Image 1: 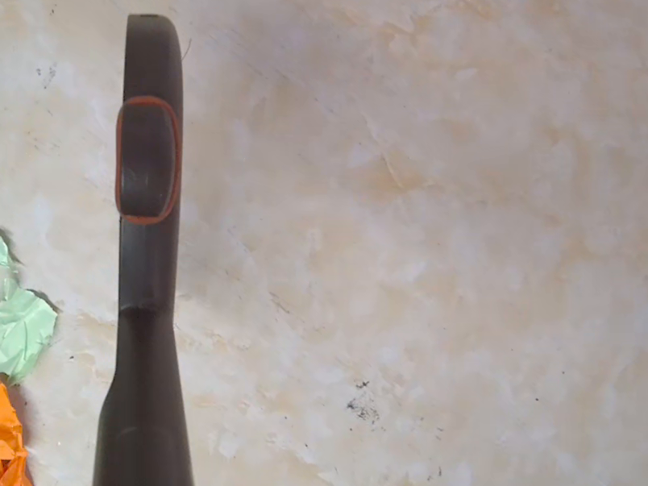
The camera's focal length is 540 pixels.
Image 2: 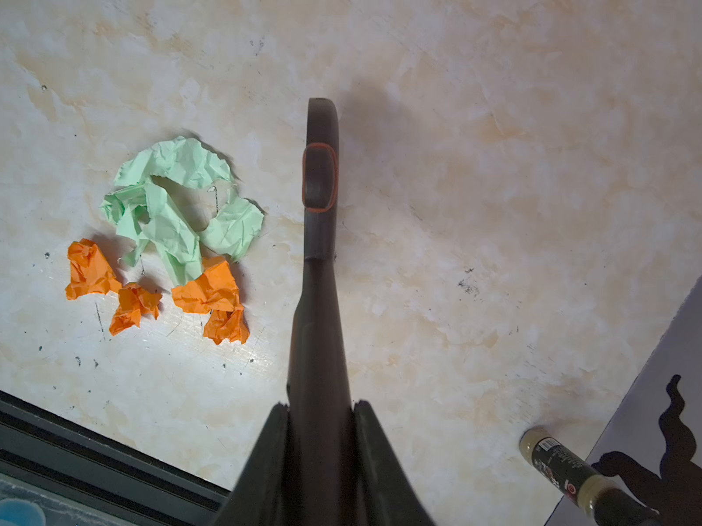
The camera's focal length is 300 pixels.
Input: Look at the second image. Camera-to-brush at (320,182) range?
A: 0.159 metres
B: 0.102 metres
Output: A: 0.159 metres
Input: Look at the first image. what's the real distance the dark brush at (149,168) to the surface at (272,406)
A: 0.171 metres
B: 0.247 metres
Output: B: 0.247 metres
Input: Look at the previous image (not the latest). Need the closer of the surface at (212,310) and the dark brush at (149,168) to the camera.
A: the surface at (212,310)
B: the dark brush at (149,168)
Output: B: the dark brush at (149,168)
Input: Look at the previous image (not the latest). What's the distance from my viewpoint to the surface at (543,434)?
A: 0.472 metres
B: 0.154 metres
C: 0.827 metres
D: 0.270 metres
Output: A: 0.472 metres
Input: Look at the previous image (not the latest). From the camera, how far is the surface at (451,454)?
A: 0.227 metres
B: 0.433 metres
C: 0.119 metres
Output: B: 0.433 metres
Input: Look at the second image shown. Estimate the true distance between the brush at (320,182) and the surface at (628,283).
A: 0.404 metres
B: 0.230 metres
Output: A: 0.404 metres
